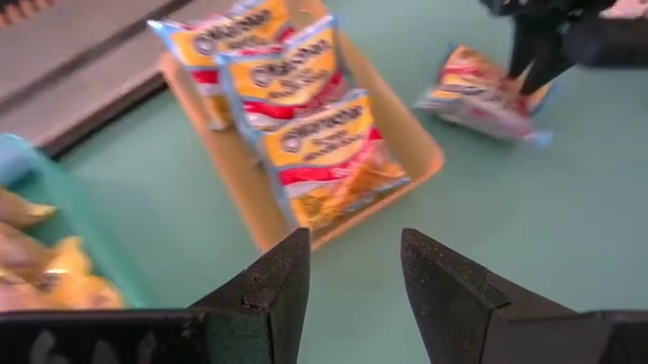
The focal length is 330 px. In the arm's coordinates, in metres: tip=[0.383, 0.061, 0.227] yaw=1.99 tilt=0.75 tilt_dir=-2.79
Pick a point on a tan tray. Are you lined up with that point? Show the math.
Tan tray: at (415, 148)
Spot straight below the gripper: (325, 294)
Error right in the picture ≈ 0.088 m
Error up in the picture ≈ 0.136 m
Picture right, in the arm's axes = (cos(yaw), sin(yaw)) = (cos(1.99), sin(1.99)) = (-0.407, 0.913)
Picture up, in the arm's axes = (-sin(yaw), cos(yaw)) = (-0.913, -0.407)
Move = error right × picture right + error up × picture up = 0.088 × (-0.407, 0.913) + 0.136 × (-0.913, -0.407) = (-0.160, 0.025) m
Goal = tip + move = (0.383, 0.061) + (-0.160, 0.025) = (0.223, 0.086) m
Distance to move = √((-0.160)² + 0.025²) = 0.162 m
Lined up (within 0.02 m)? 0.162 ≥ 0.02, so no
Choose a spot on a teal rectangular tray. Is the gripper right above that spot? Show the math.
Teal rectangular tray: at (23, 180)
Spot straight below the gripper: (325, 294)
Error right in the picture ≈ -0.314 m
Error up in the picture ≈ 0.110 m
Picture right, in the arm's axes = (cos(yaw), sin(yaw)) = (cos(1.99), sin(1.99)) = (-0.407, 0.913)
Picture up, in the arm's axes = (-sin(yaw), cos(yaw)) = (-0.913, -0.407)
Move = error right × picture right + error up × picture up = -0.314 × (-0.407, 0.913) + 0.110 × (-0.913, -0.407) = (0.027, -0.331) m
Goal = tip + move = (0.383, 0.061) + (0.027, -0.331) = (0.410, -0.270) m
Distance to move = √(0.027² + (-0.331)²) = 0.332 m
Lined up (within 0.02 m)? 0.332 ≥ 0.02, so no
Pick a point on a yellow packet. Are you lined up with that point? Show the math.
Yellow packet: at (23, 213)
Spot straight below the gripper: (325, 294)
Error right in the picture ≈ -0.297 m
Error up in the picture ≈ 0.073 m
Picture right, in the arm's axes = (cos(yaw), sin(yaw)) = (cos(1.99), sin(1.99)) = (-0.407, 0.913)
Picture up, in the arm's axes = (-sin(yaw), cos(yaw)) = (-0.913, -0.407)
Move = error right × picture right + error up × picture up = -0.297 × (-0.407, 0.913) + 0.073 × (-0.913, -0.407) = (0.054, -0.301) m
Goal = tip + move = (0.383, 0.061) + (0.054, -0.301) = (0.437, -0.240) m
Distance to move = √(0.054² + (-0.301)²) = 0.306 m
Lined up (within 0.02 m)? 0.306 ≥ 0.02, so no
